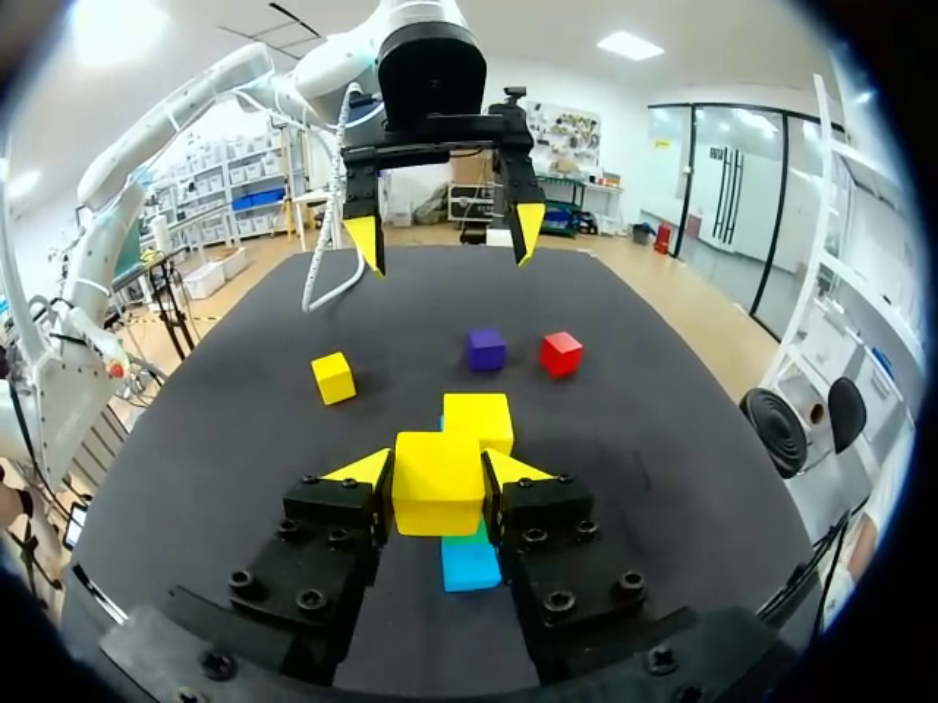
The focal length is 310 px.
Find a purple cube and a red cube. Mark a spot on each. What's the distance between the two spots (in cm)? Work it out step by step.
Purple cube: pixel (484, 343), depth ≈ 28.9 cm
Red cube: pixel (562, 352), depth ≈ 27.8 cm
Gap in the image plane ≈ 7.4 cm
Depth gap = 28.9 - 27.8 = 1.1 cm
Straight-line distance = sqrt(gap in the image plane^2 + depth gap^2) = sqrt(7.4^2 + 1.1^2) = 7.5 cm
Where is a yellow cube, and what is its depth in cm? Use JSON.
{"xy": [437, 491], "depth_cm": 8.8}
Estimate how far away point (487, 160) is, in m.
3.22
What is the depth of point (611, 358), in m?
0.32
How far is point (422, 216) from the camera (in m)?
3.84
